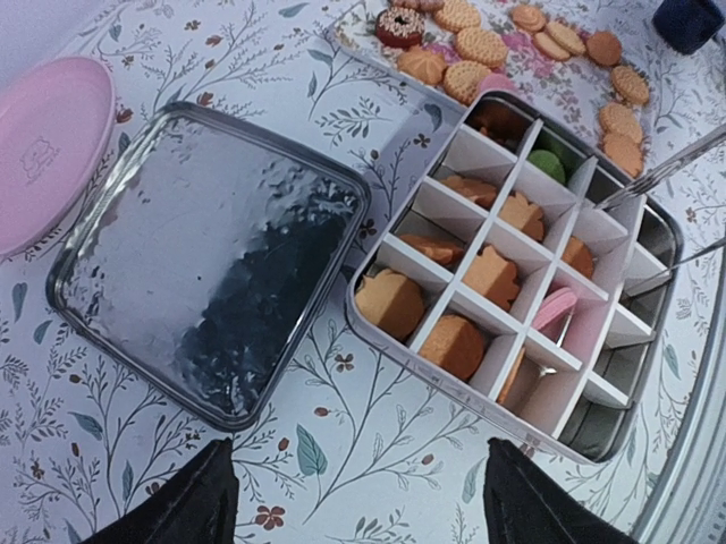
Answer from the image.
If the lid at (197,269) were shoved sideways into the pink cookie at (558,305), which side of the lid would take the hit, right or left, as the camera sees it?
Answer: right
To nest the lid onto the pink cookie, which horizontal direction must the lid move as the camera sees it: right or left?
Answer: right
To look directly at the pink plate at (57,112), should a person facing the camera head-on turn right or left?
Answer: right
